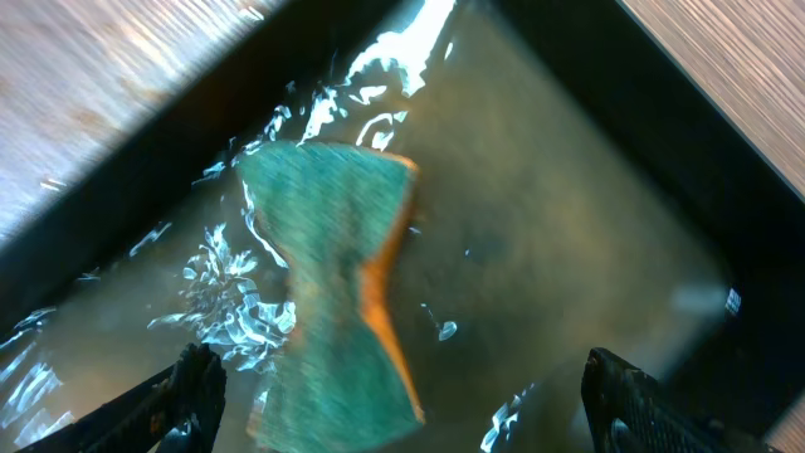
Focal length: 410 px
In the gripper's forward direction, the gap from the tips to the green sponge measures 4cm.
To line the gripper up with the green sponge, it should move 2cm to the left and 3cm up.
